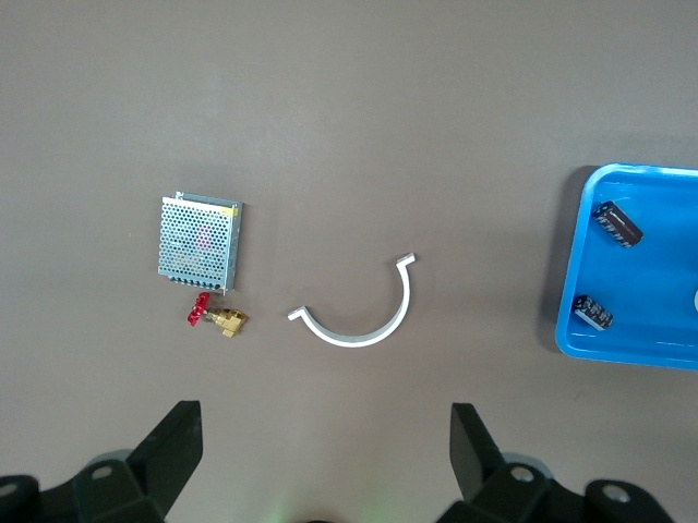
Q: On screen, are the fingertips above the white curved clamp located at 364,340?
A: no
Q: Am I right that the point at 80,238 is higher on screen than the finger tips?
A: yes
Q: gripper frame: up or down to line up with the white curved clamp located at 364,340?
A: down
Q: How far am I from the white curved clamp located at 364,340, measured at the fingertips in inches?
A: 17.7
